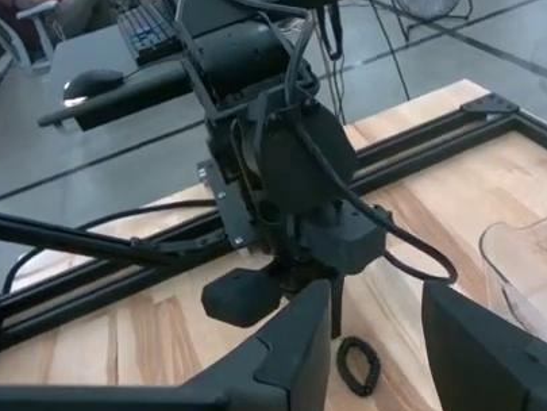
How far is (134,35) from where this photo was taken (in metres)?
1.133

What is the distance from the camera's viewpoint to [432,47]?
2891mm

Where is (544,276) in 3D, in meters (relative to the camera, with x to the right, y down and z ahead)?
(0.265, 0.069, 0.395)

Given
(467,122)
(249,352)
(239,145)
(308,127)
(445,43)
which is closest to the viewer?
(249,352)

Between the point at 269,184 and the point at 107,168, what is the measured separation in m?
2.653

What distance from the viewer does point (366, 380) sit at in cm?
37.2

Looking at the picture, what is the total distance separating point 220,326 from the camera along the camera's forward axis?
0.473 metres

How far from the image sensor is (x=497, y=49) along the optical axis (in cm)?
262.0

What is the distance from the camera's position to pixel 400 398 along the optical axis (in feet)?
1.160

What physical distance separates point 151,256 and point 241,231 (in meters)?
0.105

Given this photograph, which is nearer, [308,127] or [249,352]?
[249,352]

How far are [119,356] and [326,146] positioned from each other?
0.348m

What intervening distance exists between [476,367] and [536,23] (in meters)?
3.429

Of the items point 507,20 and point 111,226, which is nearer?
point 111,226

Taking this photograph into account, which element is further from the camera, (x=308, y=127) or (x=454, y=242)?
(x=454, y=242)

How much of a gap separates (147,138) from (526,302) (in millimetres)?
2763

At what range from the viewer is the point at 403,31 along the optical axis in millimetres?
3167

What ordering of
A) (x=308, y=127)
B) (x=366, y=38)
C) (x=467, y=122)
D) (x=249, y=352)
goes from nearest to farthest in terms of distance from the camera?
(x=249, y=352) < (x=308, y=127) < (x=467, y=122) < (x=366, y=38)

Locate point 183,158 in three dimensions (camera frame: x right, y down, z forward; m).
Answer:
(-0.498, -0.260, 2.578)

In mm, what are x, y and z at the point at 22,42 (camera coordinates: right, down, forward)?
(-1601, -1046, 3106)

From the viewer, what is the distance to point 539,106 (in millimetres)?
2062

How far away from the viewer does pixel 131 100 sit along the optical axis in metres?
0.940

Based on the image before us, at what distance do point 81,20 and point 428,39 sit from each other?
234.9 cm
